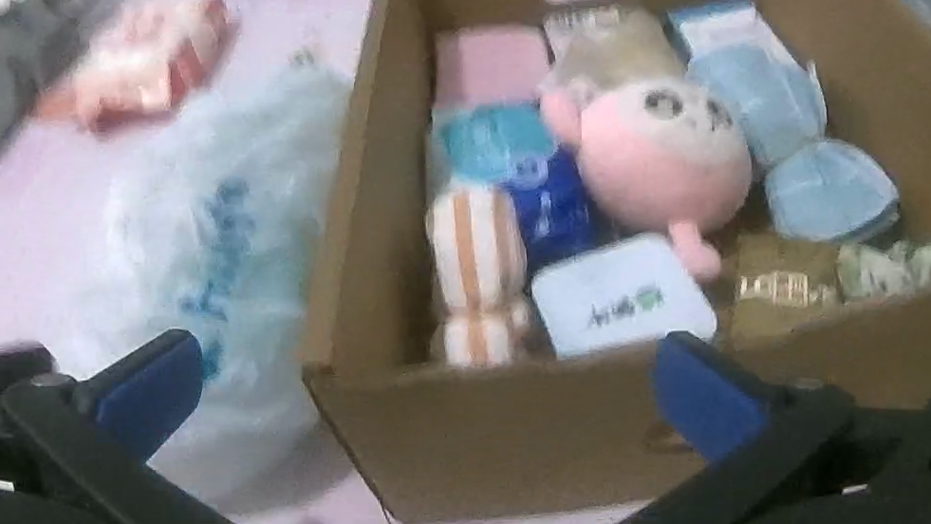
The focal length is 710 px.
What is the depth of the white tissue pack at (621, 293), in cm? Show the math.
Physical span ≈ 6.5 cm
Opposite edges: (534, 304), (698, 285)
Apparent span = √((698 − 534)² + (304 − 285)²) = 165 px
Distance from the camera = focal length × physical span ÷ apparent span = 710 × 6.5 ÷ 165 = 28.0 cm
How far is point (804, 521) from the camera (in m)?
0.055
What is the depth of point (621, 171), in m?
0.332
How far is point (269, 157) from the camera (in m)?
0.327
